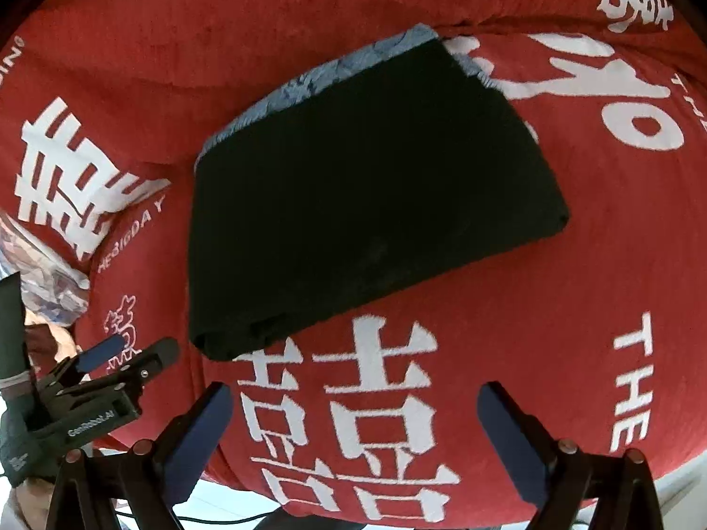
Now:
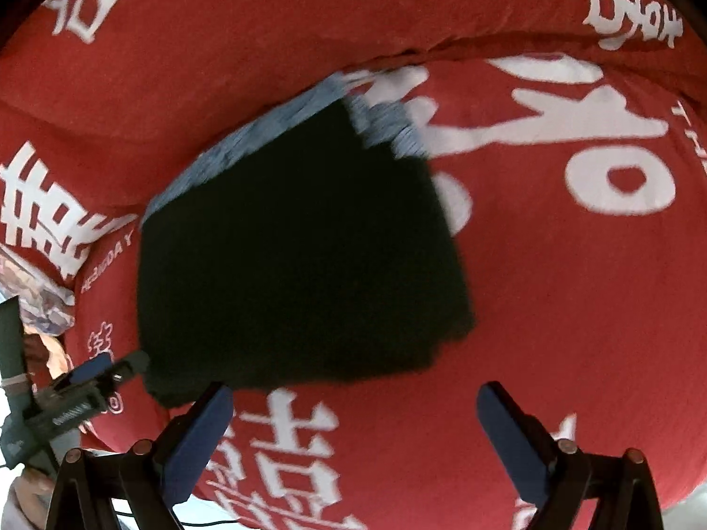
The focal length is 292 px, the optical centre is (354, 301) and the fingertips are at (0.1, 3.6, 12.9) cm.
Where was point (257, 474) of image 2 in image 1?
[327, 432]
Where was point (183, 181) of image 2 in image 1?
[258, 109]
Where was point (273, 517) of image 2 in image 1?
[337, 489]
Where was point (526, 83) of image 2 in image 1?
[559, 53]
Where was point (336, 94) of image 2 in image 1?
[429, 35]
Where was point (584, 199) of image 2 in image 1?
[619, 137]
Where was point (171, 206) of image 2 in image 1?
[243, 133]
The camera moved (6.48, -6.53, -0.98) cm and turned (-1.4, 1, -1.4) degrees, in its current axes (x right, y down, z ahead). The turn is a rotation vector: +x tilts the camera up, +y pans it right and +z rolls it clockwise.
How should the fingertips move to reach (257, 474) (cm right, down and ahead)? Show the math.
Same point in image 1: (327, 432)
Lens distortion: too large to triangulate
Estimated depth ~ 23.7 cm
Right of the camera ~ -9.5 cm
Down from the camera ~ 16.9 cm
From the fingertips = (right, down, depth) - fingertips = (-9.5, 16.9, 23.7) - (0.1, 3.6, 12.9) = (-9.6, 13.3, 10.8) cm
Would closing now pinch that exact spot? no
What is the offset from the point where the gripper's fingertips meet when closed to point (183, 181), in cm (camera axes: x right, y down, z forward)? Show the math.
Same point in image 1: (258, 109)
Lens distortion: too large to triangulate
Estimated depth ~ 19.7 cm
Right of the camera ~ -14.2 cm
Down from the camera ~ -9.9 cm
From the fingertips = (right, down, depth) - fingertips = (-14.2, -9.9, 19.7) - (0.1, 3.6, 12.9) = (-14.3, -13.5, 6.8) cm
Would closing now pinch that exact spot? no
